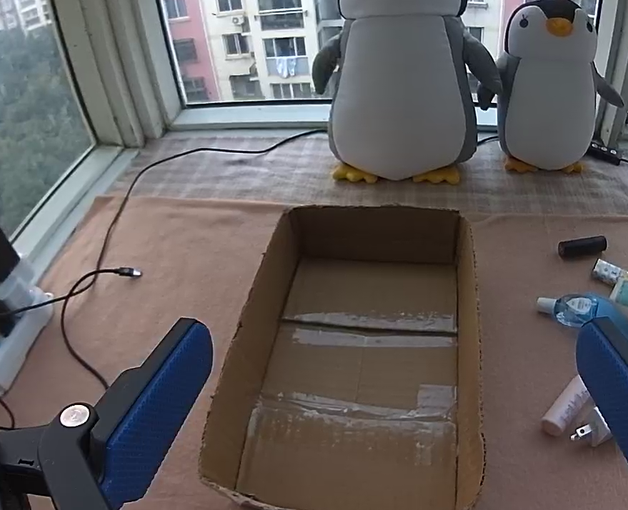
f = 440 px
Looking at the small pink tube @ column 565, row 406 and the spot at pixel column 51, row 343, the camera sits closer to the small pink tube @ column 565, row 406.
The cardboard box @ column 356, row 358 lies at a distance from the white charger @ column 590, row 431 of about 7.7 in.
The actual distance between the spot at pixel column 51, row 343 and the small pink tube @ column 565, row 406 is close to 19.1 in.
